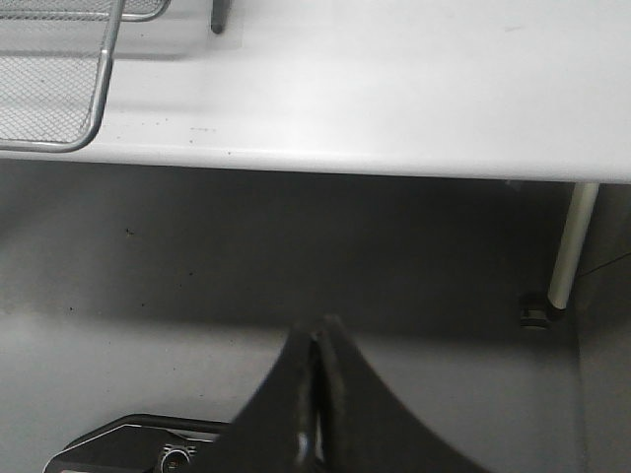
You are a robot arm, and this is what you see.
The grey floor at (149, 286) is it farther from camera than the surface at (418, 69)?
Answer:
Yes
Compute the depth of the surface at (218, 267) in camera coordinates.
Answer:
1094mm, roughly.
